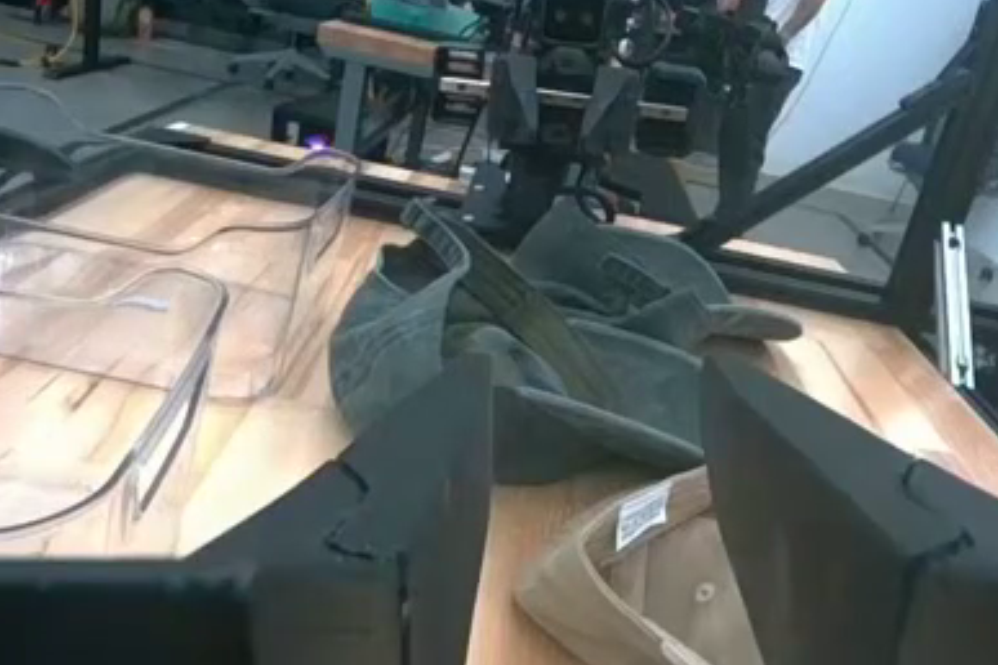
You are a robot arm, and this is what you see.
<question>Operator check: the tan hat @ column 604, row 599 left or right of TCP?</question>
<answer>From what I can see, right.</answer>
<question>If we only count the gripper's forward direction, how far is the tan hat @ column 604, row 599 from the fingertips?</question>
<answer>5.3 inches in the pointing direction.</answer>
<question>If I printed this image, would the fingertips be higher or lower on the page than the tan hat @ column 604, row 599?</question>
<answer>In the image, the fingertips appear higher than the tan hat @ column 604, row 599.</answer>
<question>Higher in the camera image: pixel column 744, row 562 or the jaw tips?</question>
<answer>The jaw tips are higher in the camera image.</answer>
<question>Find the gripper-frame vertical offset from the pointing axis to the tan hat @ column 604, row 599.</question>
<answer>Move 6.2 inches down.</answer>
